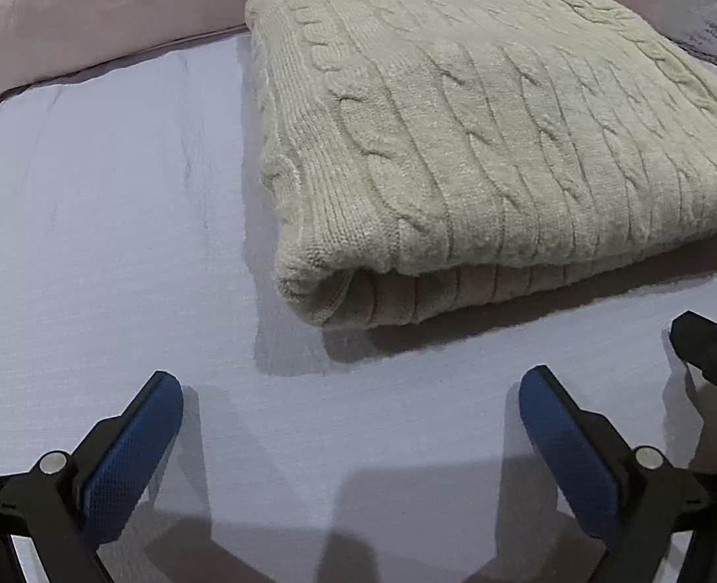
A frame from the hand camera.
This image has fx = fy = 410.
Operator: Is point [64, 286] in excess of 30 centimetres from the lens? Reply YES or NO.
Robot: NO
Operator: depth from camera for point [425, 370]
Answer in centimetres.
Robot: 11.4 centimetres, roughly.
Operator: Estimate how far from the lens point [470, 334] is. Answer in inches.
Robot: Around 4.9 inches.
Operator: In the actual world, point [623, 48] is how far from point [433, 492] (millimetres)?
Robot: About 207 millimetres, straight-line.
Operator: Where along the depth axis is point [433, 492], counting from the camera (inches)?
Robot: Looks like 3.8 inches.
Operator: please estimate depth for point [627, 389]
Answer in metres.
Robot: Estimated at 0.110 metres.
